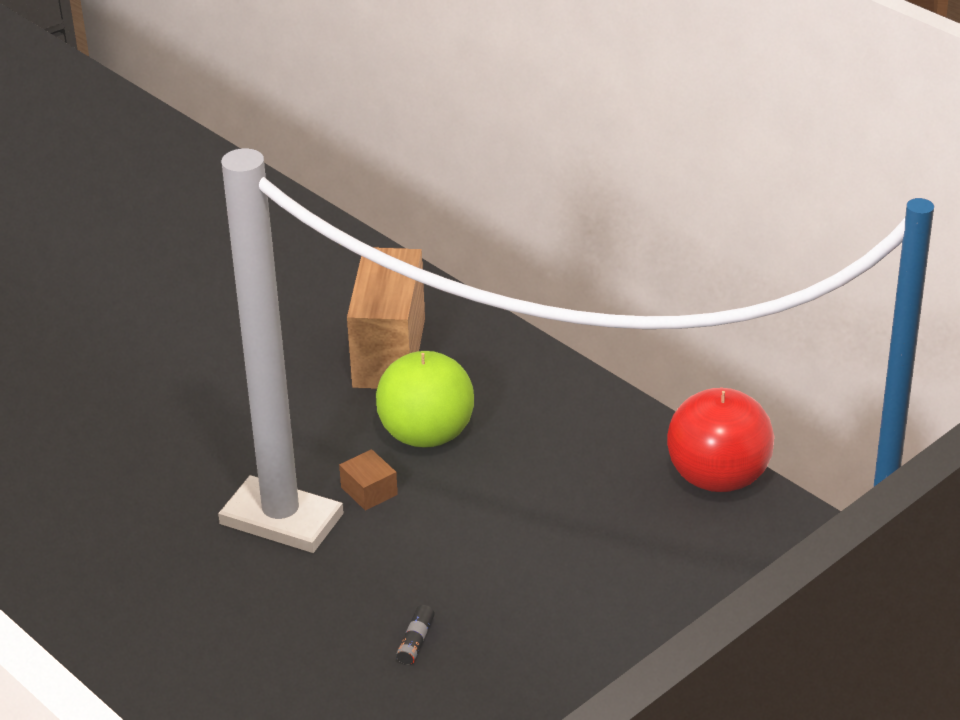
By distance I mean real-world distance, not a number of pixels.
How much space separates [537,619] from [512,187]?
0.93 m

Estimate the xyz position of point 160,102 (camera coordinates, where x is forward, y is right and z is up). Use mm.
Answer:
(2217, -329, 265)

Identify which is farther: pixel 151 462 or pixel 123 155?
pixel 123 155

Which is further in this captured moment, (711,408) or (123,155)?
(123,155)

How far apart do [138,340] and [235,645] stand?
0.40 m

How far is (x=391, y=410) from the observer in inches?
68.34

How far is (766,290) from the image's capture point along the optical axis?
220.5 cm

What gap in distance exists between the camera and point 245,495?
5.609 ft

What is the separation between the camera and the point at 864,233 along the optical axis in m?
2.06

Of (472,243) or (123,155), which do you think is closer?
(123,155)

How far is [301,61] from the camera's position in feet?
8.73

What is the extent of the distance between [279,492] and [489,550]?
6.67 inches

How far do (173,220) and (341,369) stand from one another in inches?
11.43

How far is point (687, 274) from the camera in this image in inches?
90.09

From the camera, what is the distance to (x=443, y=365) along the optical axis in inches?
68.61

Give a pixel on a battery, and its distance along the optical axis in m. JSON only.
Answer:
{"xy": [415, 634], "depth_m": 1.585}

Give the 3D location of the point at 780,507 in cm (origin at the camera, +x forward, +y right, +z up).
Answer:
(170.5, 23.8, -11.7)

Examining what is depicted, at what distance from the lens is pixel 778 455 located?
231.1 cm
